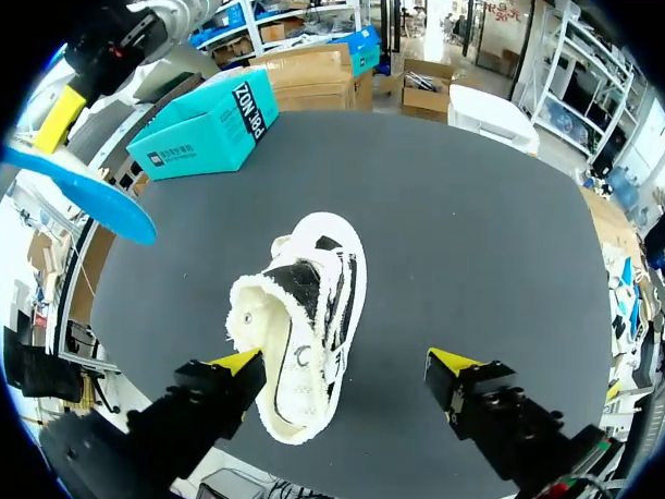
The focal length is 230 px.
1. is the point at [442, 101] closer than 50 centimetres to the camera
no
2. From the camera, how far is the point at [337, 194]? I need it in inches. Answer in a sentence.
Measured from the camera, the point at [337, 194] is 13.8 inches away.
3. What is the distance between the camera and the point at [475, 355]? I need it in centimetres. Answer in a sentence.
In this image, the depth of the point at [475, 355] is roughly 21.7 centimetres.
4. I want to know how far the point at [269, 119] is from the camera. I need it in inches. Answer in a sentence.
Looking through the camera, the point at [269, 119] is about 18.6 inches away.
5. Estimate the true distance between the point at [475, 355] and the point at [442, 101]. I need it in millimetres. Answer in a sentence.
A straight line from the point at [475, 355] to the point at [442, 101] would be 1742 millimetres long.
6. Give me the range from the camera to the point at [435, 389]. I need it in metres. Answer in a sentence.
Looking through the camera, the point at [435, 389] is about 0.082 metres away.
